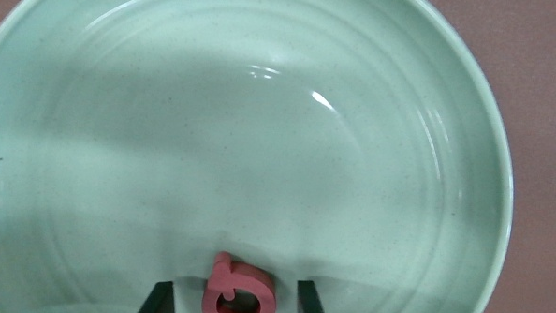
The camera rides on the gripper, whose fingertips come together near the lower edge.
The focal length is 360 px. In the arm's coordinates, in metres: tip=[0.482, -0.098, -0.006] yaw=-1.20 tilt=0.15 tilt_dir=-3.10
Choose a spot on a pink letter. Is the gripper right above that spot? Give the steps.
Pink letter: at (238, 294)
Going straight down, the gripper lands at: (234, 298)
Error right in the image: about 0.003 m
Error up in the image: about 0.007 m
Image right, in the arm's axes = (cos(yaw), sin(yaw)) = (cos(-1.20), sin(-1.20)) = (0.362, -0.932)
Image up, in the arm's axes = (-sin(yaw), cos(yaw)) = (0.932, 0.362)
Move = error right * image right + error up * image up = 0.003 * (0.362, -0.932) + 0.007 * (0.932, 0.362) = (0.008, 0.000) m
Target = tip + move = (0.482, -0.098) + (0.008, 0.000) = (0.490, -0.098) m
Distance to move = sqrt(0.008^2 + 0.000^2) = 0.008 m
Lined up (within 0.02 m)? 0.008 < 0.02, so yes
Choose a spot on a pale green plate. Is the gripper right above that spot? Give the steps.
Pale green plate: at (238, 81)
Going straight down, the gripper lands at: (234, 298)
Error right in the image: about 0.004 m
Error up in the image: about 0.096 m
Image right, in the arm's axes = (cos(yaw), sin(yaw)) = (cos(-1.20), sin(-1.20)) = (0.362, -0.932)
Image up, in the arm's axes = (-sin(yaw), cos(yaw)) = (0.932, 0.362)
Move = error right * image right + error up * image up = 0.004 * (0.362, -0.932) + 0.096 * (0.932, 0.362) = (0.091, 0.031) m
Target = tip + move = (0.482, -0.098) + (0.091, 0.031) = (0.573, -0.067) m
Distance to move = sqrt(0.091^2 + 0.031^2) = 0.096 m
Lined up (within 0.02 m)? 0.096 >= 0.02, so no
